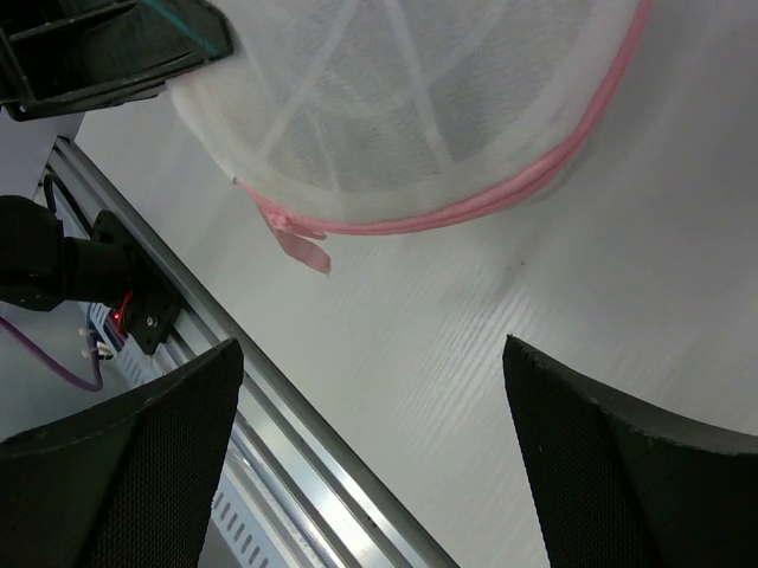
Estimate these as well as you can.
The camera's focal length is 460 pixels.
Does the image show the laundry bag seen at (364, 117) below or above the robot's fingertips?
above
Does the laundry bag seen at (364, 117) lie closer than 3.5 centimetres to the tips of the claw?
no
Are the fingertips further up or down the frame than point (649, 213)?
down
